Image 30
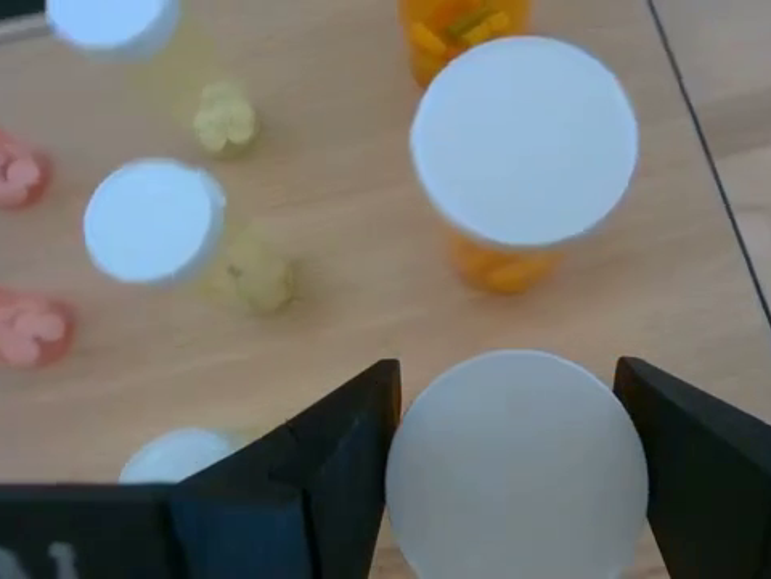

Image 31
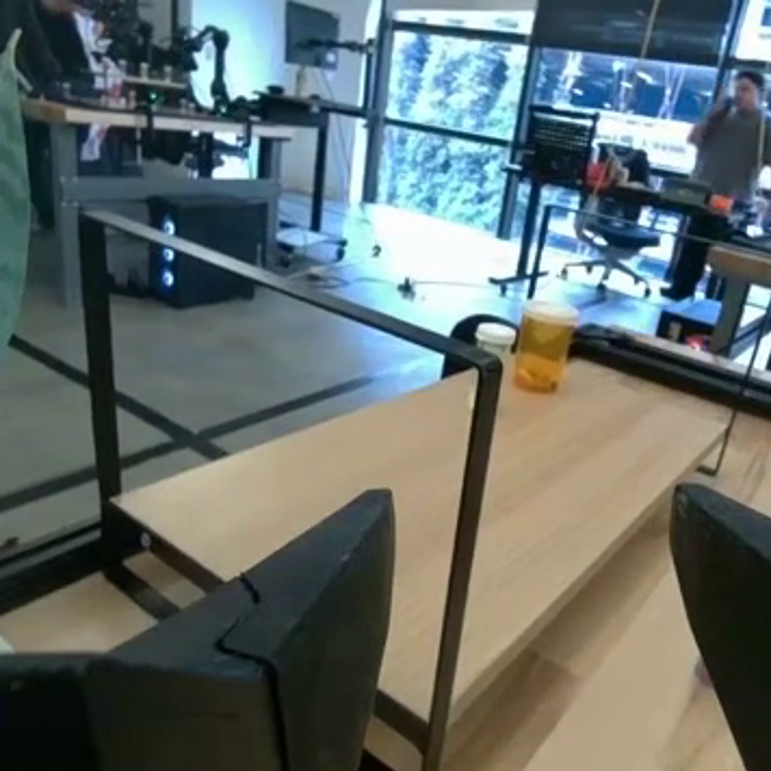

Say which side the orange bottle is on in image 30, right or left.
left

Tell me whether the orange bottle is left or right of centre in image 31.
right

